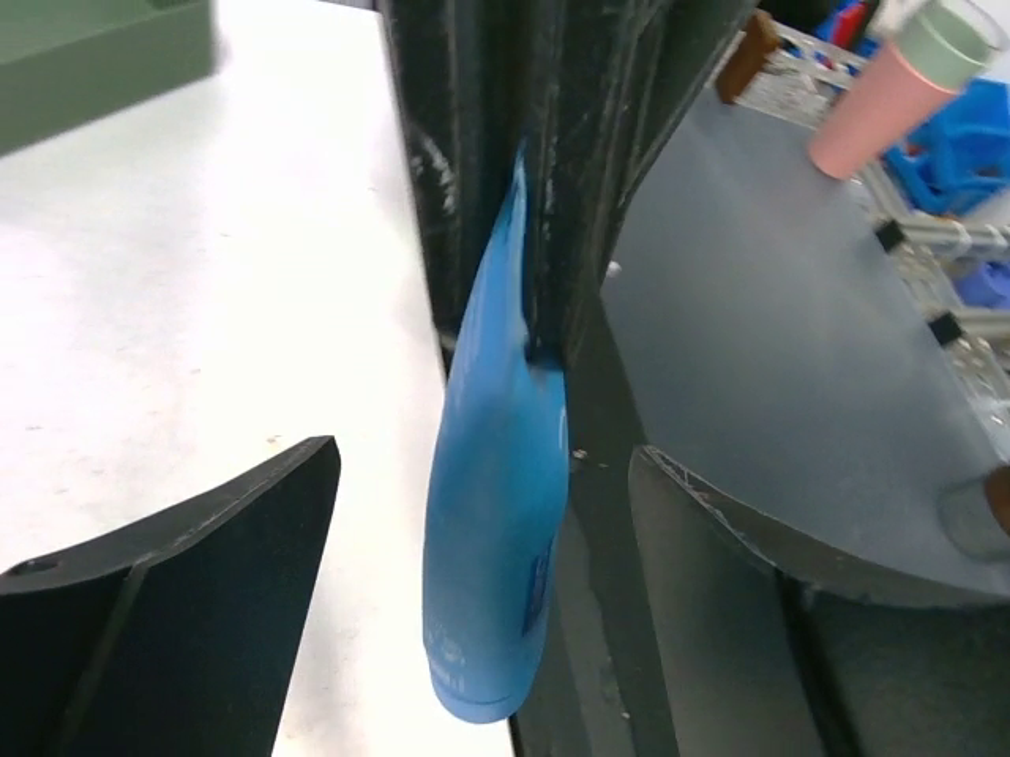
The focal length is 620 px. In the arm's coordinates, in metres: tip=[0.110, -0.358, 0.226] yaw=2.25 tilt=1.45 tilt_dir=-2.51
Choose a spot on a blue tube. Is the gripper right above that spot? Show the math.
Blue tube: at (499, 469)
Where the gripper would land: (366, 619)
Gap right in the picture ~ -0.014 m, after correcting for the viewing angle (in raw pixels, the point is right of the landing spot)
Gap up in the picture ~ -0.030 m, after correcting for the viewing angle (in raw pixels, the point is above the landing spot)
Picture right, in the arm's axes = (cos(yaw), sin(yaw)) = (cos(2.25), sin(2.25)) = (-0.628, 0.778)
Picture up, in the arm's axes = (-sin(yaw), cos(yaw)) = (-0.778, -0.628)
Move = gap right * picture right + gap up * picture up = -0.014 * (-0.628, 0.778) + (-0.030) * (-0.778, -0.628) = (0.032, 0.008) m
Goal = tip + move = (0.110, -0.358) + (0.032, 0.008) = (0.142, -0.350) m
Distance to move = sqrt(0.032**2 + 0.008**2) = 0.033 m
Lined up (within 0.02 m)? 0.033 >= 0.02, so no
